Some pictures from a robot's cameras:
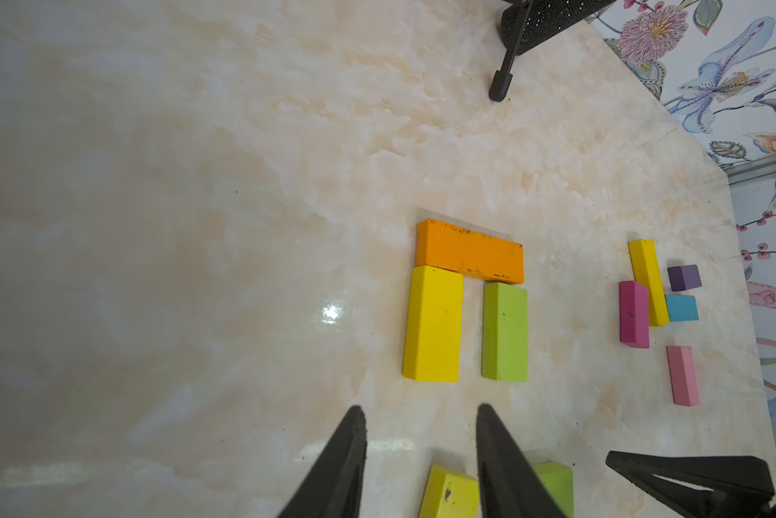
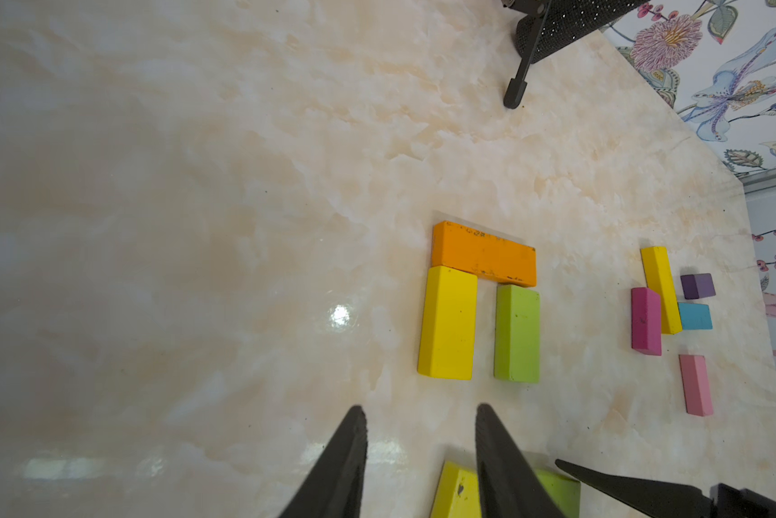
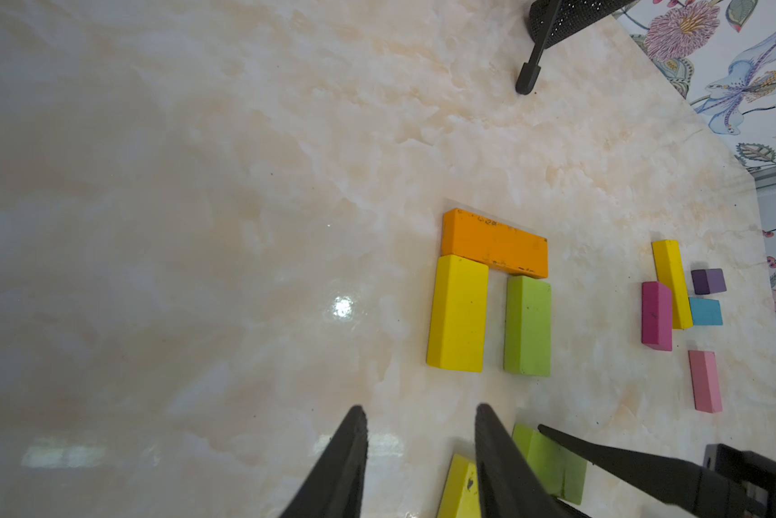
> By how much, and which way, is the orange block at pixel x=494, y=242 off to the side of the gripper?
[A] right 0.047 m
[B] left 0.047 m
[A] right 0.047 m
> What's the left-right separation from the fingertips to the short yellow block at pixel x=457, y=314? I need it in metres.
Right 0.019 m.
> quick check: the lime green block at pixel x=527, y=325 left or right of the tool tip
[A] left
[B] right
[B] right
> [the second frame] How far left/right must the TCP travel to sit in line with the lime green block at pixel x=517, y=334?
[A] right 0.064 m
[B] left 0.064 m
[A] right 0.064 m
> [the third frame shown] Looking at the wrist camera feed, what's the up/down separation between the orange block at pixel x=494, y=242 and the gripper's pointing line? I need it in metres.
Up 0.003 m.
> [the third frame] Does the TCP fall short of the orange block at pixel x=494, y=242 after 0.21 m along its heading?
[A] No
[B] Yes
[A] No
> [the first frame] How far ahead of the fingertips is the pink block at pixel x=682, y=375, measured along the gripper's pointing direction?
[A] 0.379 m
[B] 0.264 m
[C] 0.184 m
[C] 0.184 m
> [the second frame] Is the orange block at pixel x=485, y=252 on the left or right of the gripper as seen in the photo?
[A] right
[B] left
[A] right
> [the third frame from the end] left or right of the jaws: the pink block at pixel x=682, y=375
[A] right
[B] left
[A] right
